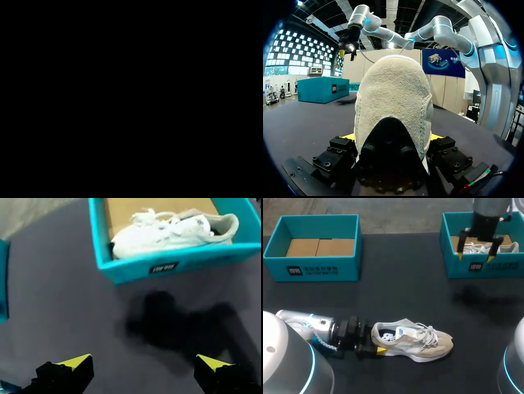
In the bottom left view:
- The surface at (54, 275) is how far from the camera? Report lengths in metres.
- ~0.356 metres.
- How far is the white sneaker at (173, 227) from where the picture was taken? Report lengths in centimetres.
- ~24.5 centimetres.
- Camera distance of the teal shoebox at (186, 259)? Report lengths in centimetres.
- ~23.0 centimetres.
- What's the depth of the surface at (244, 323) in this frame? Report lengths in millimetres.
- ~308 millimetres.
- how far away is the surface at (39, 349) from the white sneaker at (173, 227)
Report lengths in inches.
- ~18.4 inches.
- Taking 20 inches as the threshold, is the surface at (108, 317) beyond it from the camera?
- Nope.
